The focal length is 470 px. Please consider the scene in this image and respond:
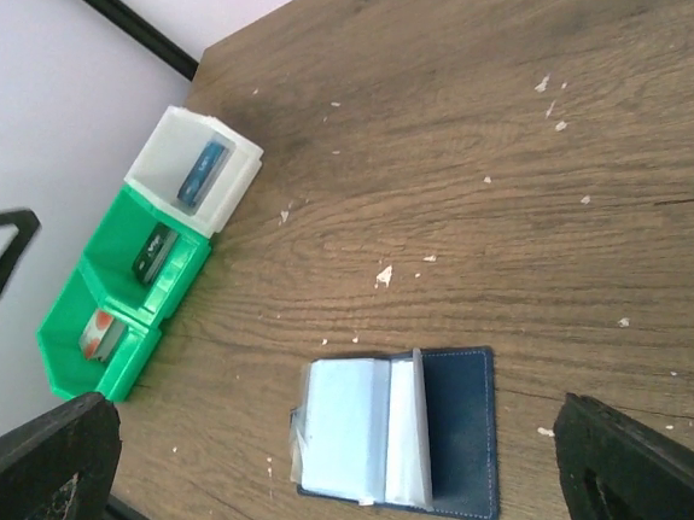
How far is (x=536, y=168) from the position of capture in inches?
13.65

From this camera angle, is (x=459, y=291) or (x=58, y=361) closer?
(x=459, y=291)

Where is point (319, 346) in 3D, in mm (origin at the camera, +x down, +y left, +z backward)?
(76, 24, -411)

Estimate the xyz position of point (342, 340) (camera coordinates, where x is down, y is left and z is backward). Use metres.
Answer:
(0.068, 0.004, -0.397)

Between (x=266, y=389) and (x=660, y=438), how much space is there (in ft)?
1.272

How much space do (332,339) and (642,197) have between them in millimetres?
248

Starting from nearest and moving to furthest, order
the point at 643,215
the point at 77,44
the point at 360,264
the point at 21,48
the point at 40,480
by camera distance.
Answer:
1. the point at 40,480
2. the point at 643,215
3. the point at 360,264
4. the point at 21,48
5. the point at 77,44

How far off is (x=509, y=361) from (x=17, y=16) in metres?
0.816

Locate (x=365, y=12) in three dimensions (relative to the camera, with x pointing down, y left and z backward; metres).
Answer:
(-0.299, -0.022, -0.563)

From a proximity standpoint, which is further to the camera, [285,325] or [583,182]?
[285,325]

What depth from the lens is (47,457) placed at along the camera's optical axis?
7.1cm

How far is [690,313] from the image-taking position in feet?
0.849

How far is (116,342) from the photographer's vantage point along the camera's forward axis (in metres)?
0.621

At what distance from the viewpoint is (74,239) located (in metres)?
0.723

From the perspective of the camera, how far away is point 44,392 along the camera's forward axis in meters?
0.683

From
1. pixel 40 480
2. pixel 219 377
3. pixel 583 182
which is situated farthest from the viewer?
pixel 219 377

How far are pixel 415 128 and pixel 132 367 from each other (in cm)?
41.1

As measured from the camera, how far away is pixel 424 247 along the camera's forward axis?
15.03 inches

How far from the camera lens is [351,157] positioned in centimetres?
47.9

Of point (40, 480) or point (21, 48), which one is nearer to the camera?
point (40, 480)

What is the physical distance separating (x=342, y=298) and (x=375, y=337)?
53mm

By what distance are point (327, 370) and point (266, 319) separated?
119mm

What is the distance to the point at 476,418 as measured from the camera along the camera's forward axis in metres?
0.304
